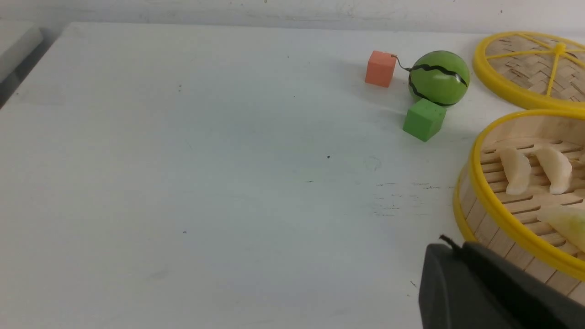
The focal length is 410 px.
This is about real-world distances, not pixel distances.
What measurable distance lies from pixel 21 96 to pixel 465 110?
60.0cm

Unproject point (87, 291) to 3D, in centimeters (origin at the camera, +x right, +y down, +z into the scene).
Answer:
(-17.9, 10.6, 35.9)

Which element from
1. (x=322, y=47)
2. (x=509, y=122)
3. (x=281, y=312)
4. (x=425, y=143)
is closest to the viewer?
(x=281, y=312)

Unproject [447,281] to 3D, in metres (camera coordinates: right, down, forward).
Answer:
(0.035, 0.026, 0.096)

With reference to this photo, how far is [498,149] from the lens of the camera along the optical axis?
17.89 inches

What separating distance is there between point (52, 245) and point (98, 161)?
115 mm

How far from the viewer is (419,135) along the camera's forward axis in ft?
1.690

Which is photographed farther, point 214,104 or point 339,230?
point 214,104

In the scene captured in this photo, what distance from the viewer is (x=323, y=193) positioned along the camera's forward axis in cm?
44.9

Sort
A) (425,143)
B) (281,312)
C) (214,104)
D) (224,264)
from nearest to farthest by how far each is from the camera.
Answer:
(281,312), (224,264), (425,143), (214,104)

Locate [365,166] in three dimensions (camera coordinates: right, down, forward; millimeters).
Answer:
(83, -4, 481)

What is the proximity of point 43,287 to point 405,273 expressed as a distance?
1.052ft

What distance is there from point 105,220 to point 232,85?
0.874ft

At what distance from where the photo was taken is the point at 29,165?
18.36 inches

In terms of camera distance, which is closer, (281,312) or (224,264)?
(281,312)

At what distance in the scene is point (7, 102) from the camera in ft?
1.794

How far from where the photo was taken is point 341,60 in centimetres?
65.1

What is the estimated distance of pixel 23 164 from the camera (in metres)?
0.466

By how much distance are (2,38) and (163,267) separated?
21.71 inches

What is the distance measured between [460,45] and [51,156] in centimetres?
62.7

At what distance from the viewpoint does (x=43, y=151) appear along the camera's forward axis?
482 mm

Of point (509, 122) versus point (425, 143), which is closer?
point (509, 122)

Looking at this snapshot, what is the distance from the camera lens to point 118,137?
50.4 centimetres
